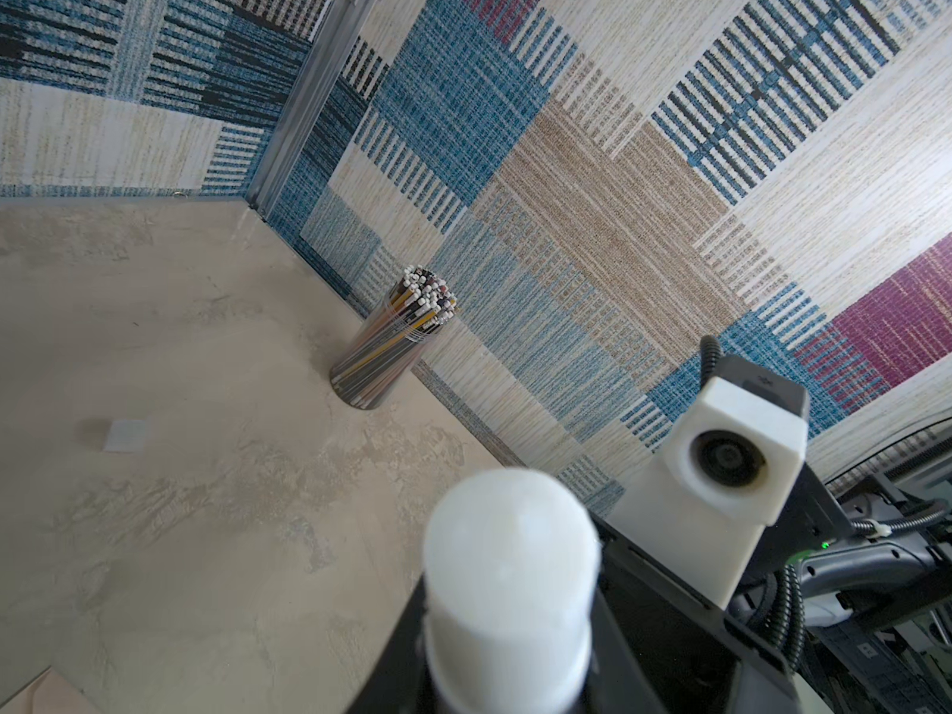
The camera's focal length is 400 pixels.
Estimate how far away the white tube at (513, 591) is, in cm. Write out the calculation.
Physical size ≈ 2.2 cm
Edge pixels: (426, 591), (592, 591)
Size in the image = 592 − 426 = 166 px
Distance from the camera = focal length × physical size ÷ size in the image = 400 × 2.2 ÷ 166 = 5.3 cm
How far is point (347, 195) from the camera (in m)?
0.684
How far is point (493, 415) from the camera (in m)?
0.740
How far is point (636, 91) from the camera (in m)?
0.527
